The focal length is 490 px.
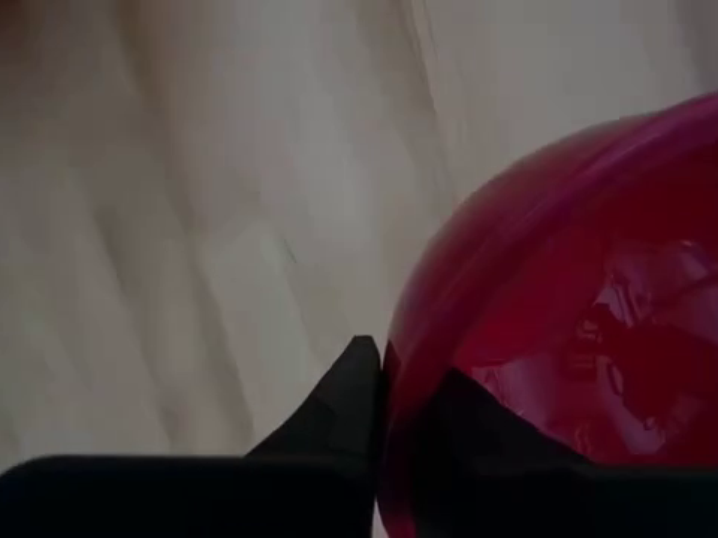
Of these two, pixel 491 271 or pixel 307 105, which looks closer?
pixel 491 271

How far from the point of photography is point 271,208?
234 mm

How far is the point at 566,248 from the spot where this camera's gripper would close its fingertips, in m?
0.055

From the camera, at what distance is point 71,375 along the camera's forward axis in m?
0.252

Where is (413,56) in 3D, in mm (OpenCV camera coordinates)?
(24, -96, 221)

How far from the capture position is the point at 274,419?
0.805 ft

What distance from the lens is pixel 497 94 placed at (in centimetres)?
22.0

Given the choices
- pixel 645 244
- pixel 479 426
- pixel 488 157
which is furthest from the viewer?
pixel 488 157

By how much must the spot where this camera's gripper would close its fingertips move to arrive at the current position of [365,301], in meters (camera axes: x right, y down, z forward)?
(-0.002, -0.003, 0.125)

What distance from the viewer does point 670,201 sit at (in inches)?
4.75

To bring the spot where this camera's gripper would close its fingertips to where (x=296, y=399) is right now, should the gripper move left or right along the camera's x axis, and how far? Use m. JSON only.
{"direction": "left", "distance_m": 0.036}

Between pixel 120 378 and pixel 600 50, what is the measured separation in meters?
0.279

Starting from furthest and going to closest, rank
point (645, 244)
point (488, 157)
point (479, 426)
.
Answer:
point (488, 157), point (645, 244), point (479, 426)

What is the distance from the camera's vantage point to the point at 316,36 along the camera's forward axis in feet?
0.733

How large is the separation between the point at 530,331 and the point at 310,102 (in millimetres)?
151

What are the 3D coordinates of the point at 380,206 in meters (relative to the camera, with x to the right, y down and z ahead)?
(0.010, -0.029, 0.230)

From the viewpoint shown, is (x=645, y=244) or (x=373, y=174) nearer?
(x=645, y=244)

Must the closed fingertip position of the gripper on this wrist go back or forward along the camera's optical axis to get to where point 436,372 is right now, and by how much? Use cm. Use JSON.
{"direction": "back", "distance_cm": 3.1}

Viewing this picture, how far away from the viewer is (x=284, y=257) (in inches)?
9.28

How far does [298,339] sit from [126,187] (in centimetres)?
11.6

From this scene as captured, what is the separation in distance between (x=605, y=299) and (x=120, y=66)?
0.235 metres

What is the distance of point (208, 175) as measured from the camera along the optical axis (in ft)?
0.769

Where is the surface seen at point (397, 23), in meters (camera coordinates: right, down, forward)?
(0.017, -0.111, 0.220)

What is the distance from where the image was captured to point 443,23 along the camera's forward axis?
218mm

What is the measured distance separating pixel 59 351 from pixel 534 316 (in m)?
0.243

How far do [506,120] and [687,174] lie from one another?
0.114 metres

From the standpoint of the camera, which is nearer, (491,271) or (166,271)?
(491,271)
